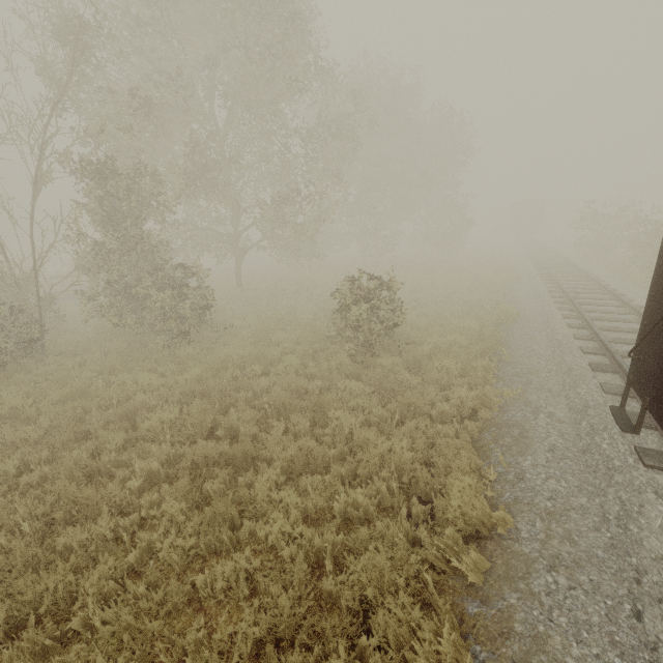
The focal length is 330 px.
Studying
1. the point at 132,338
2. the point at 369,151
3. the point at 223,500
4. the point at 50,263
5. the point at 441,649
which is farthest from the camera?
the point at 50,263

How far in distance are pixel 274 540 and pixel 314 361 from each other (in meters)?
6.16

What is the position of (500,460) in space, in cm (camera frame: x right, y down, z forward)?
(242, 185, 475)

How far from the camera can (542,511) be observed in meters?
3.86

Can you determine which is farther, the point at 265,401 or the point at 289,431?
the point at 265,401

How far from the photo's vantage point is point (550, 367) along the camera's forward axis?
24.5 ft

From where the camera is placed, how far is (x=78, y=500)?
15.0 feet

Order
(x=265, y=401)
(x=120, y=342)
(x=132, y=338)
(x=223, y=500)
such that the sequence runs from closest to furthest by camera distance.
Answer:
1. (x=223, y=500)
2. (x=265, y=401)
3. (x=120, y=342)
4. (x=132, y=338)

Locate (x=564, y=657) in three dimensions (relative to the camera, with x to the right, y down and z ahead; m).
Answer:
(1.81, 2.54, 2.58)

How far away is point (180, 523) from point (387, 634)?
2.76 metres

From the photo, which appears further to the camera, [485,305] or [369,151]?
[369,151]

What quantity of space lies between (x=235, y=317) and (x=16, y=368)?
6693 mm

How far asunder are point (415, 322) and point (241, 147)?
1279 centimetres

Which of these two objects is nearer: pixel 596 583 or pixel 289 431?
pixel 596 583

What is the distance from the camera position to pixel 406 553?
3.40 metres

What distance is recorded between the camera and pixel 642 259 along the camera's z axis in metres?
19.0

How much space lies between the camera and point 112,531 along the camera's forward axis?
14.3 feet

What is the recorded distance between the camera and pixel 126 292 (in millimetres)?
10773

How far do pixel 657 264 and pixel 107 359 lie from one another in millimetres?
11030

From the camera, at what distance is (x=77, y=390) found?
7570mm

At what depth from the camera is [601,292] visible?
1325cm

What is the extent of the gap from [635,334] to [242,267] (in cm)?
2726

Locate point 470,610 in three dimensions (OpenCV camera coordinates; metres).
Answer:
(1.32, 2.65, 3.15)
